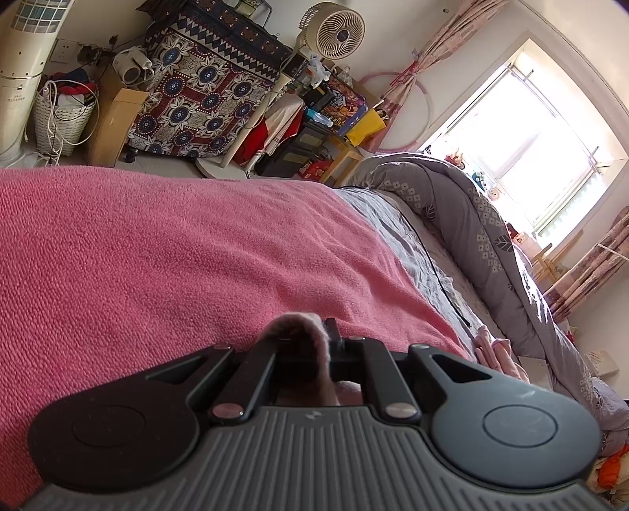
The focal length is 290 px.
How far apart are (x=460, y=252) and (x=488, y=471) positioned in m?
0.956

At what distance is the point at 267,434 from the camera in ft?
0.171

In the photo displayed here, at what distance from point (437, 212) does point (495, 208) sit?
22.0 centimetres

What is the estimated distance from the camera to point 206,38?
761mm

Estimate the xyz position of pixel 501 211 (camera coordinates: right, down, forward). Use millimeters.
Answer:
(1923, -453, 2580)

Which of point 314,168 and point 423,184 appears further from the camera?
point 314,168

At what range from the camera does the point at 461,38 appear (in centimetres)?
170.9

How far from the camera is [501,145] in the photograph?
2.503m

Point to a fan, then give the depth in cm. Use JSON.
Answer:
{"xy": [339, 33], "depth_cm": 95.1}

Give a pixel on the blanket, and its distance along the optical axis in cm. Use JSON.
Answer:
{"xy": [157, 256], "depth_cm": 9.8}

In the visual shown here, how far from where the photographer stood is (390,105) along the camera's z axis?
2122 millimetres

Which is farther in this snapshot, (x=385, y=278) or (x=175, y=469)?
(x=385, y=278)

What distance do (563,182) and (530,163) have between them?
455mm

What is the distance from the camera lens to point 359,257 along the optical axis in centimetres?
25.8

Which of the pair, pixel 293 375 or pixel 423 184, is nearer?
pixel 293 375

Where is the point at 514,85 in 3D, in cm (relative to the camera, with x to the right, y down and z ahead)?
(215.6, -185.2, 223.7)

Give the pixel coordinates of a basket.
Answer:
(63, 114)

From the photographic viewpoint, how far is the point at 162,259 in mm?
99

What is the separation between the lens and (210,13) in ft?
2.210

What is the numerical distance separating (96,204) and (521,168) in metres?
3.390
